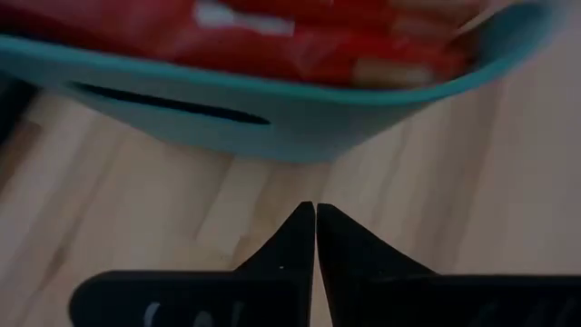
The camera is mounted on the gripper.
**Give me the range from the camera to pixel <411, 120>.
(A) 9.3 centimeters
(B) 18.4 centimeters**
B

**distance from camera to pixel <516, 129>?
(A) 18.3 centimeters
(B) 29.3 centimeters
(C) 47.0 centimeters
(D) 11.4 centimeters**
A

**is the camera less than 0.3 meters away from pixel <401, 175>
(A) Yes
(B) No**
A

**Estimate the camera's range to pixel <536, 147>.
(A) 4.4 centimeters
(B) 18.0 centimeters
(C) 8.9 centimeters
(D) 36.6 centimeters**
B

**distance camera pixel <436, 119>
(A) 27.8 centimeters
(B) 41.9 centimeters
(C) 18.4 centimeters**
C

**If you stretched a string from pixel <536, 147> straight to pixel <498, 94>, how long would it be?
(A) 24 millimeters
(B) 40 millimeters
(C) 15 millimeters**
B

